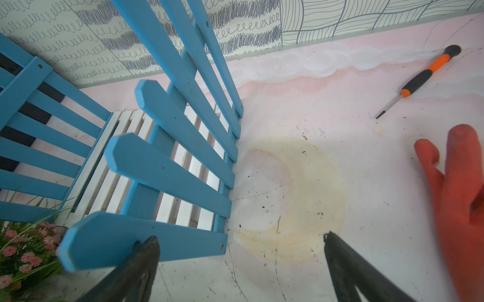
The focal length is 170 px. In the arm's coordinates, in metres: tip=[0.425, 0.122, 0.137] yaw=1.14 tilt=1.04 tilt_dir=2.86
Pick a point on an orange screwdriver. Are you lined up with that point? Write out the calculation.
Orange screwdriver: pixel (436, 66)
Where the gripper would land if lowered vertically: (266, 253)
Gap right in the image ≈ 0.243 m
Gap up in the image ≈ 0.197 m
Image right, in the arm's axes = (cos(yaw), sin(yaw)) = (cos(1.14), sin(1.14)) = (0.418, 0.909)
Image up, in the arm's axes = (-sin(yaw), cos(yaw)) = (-0.909, 0.418)
Move = gap right · image right + gap up · image up = 0.243 · (0.418, 0.909) + 0.197 · (-0.909, 0.418) = (-0.077, 0.303) m
Target = tip + move = (0.425, 0.122) + (-0.077, 0.303) = (0.348, 0.425) m
Distance to move = √((-0.077)² + 0.303²) = 0.313 m
Lined up (within 0.02 m)? 0.313 ≥ 0.02, so no
